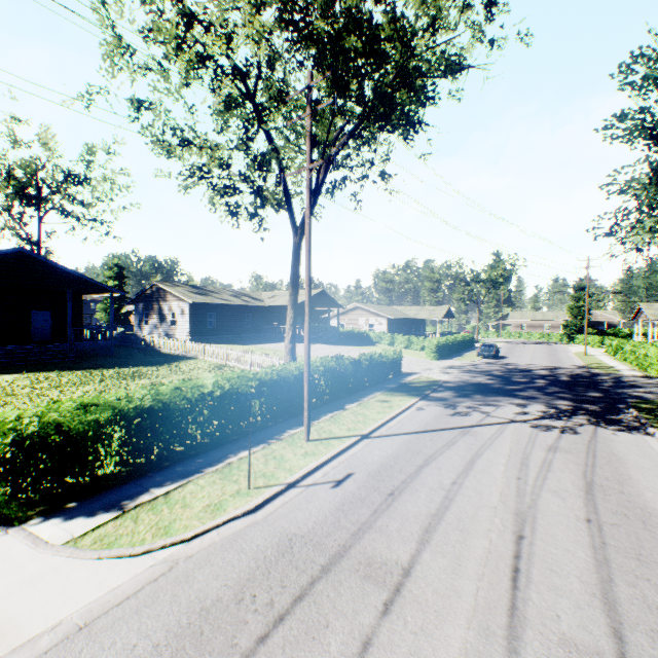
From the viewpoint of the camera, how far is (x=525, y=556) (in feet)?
19.0

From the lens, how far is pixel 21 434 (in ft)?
21.3

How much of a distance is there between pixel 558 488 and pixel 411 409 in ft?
24.2

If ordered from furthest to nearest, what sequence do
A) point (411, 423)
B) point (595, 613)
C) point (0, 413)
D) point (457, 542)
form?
point (411, 423) > point (0, 413) > point (457, 542) > point (595, 613)

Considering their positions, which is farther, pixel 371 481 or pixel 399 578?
pixel 371 481

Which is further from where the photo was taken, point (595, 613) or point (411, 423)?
point (411, 423)

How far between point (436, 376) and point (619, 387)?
11.0 m

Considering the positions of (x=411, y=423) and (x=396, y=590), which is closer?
(x=396, y=590)

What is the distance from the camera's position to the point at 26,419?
6.82m

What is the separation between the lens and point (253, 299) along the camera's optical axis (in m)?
40.5

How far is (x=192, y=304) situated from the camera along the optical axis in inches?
1276

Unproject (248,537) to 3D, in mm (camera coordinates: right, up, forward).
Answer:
(-1522, -3925, 6203)

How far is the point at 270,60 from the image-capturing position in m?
15.3

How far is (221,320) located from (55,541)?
30606 mm

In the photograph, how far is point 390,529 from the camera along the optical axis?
21.3ft

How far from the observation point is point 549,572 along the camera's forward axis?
5.45m

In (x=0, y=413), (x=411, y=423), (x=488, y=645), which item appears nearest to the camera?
(x=488, y=645)

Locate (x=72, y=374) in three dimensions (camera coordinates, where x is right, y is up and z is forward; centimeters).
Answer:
(-1343, -239, 1722)

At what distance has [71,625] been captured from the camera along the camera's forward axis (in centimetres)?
438

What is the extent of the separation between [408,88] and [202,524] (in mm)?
18626

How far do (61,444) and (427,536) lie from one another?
8.01 metres

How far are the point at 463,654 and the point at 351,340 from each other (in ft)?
141

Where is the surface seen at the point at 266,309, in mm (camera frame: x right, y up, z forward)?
(-7799, 2385, 41250)
